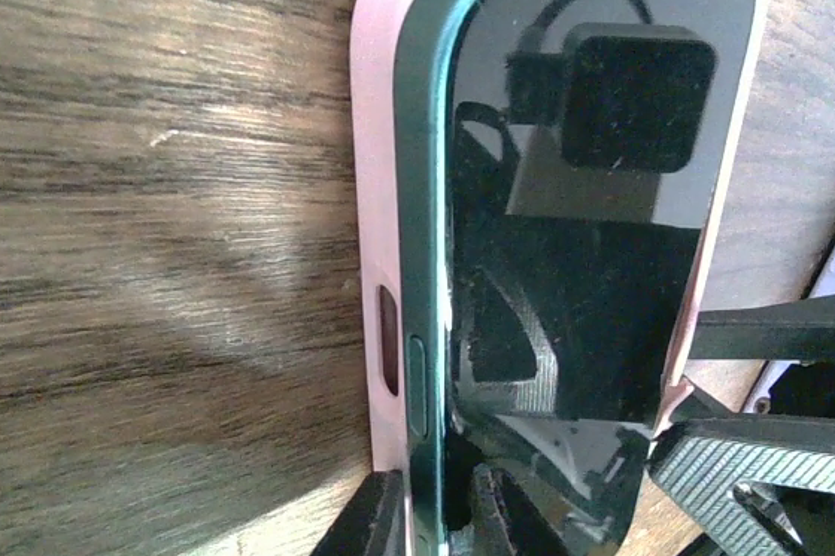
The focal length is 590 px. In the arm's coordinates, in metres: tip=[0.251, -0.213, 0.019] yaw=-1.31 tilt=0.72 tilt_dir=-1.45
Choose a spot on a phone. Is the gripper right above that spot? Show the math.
Phone: at (552, 78)
Spot straight below the gripper: (437, 504)
Offset right in the image: about 0.019 m
Offset up in the image: about 0.064 m
Image right, in the arm's axes = (cos(yaw), sin(yaw)) = (cos(-1.31), sin(-1.31)) = (0.258, -0.966)
Image up, in the arm's axes = (-sin(yaw), cos(yaw)) = (0.966, 0.258)
Move = offset right * image right + offset up * image up = 0.019 * (0.258, -0.966) + 0.064 * (0.966, 0.258) = (0.067, -0.002) m
Target = tip + move = (0.251, -0.213) + (0.067, -0.002) = (0.318, -0.215) m
Distance to move = sqrt(0.067^2 + (-0.002)^2) = 0.067 m
Lined up (within 0.02 m)? 0.067 >= 0.02, so no
